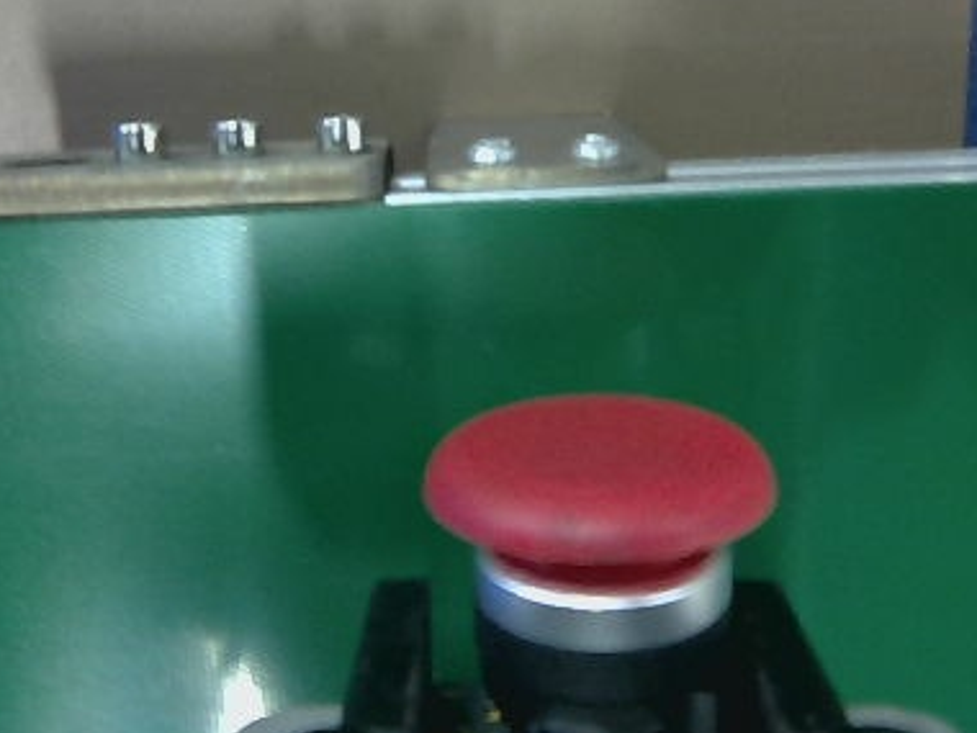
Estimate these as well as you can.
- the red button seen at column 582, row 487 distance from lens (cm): 13.6
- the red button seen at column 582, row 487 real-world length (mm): 41
